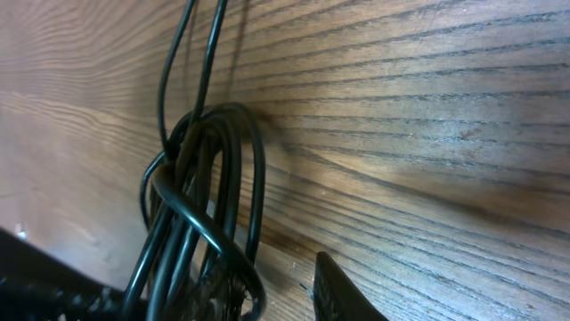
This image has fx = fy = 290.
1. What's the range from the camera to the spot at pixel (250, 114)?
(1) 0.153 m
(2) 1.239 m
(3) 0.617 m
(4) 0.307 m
(1) 0.153 m
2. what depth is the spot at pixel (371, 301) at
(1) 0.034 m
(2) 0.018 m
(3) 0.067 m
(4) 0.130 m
(4) 0.130 m
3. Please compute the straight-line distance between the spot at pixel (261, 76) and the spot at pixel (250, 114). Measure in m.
0.020 m.
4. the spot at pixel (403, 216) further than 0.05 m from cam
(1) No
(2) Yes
(2) Yes
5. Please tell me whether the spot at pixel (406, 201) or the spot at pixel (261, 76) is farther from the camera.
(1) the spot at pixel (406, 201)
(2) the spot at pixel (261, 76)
(2) the spot at pixel (261, 76)
